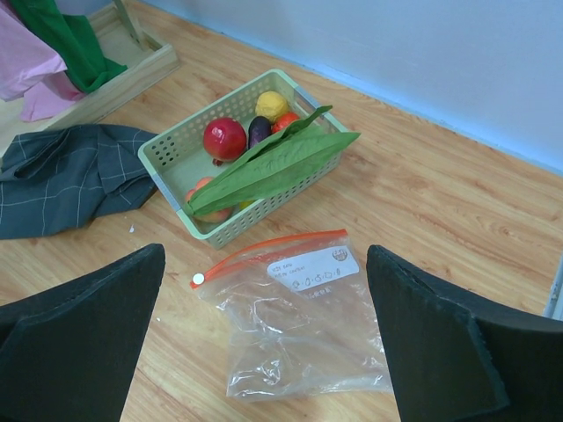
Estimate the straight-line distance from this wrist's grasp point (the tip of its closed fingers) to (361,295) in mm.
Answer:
374

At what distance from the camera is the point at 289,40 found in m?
0.727

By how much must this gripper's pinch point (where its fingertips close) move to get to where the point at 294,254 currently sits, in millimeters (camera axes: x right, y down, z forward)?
(29, 48, 359)

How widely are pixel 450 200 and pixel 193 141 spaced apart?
1.530 feet

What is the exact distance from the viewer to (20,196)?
2.012ft

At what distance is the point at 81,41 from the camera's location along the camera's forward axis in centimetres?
72.2

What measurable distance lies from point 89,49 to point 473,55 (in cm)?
74.9

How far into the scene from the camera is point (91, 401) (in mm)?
93

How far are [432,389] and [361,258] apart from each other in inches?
18.43

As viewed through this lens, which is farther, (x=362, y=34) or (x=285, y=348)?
(x=362, y=34)

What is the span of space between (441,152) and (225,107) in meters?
0.405

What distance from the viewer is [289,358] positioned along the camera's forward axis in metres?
0.467

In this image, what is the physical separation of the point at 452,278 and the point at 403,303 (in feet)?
1.590

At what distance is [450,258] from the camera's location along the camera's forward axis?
0.541 meters

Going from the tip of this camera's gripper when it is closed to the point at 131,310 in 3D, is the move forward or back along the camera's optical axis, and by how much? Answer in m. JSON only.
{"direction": "back", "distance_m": 0.032}

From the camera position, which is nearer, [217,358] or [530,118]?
[217,358]

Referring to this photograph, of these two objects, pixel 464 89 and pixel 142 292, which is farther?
pixel 464 89

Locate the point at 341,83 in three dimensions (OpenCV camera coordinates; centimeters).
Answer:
(13.2, -26.5, 72.0)

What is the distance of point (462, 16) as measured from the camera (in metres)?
0.506

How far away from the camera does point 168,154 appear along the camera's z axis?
61.0cm

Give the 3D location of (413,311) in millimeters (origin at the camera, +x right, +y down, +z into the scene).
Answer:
(39, 30, 99)

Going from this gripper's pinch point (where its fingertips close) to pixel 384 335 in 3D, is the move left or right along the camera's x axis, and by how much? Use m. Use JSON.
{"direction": "right", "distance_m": 0.046}

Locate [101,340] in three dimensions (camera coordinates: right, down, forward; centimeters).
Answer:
(-5.1, 3.8, 9.8)

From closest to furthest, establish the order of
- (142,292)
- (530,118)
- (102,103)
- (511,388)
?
1. (511,388)
2. (142,292)
3. (530,118)
4. (102,103)

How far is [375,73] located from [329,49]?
0.343ft

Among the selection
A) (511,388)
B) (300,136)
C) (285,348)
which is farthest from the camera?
(300,136)

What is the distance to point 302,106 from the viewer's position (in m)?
0.621
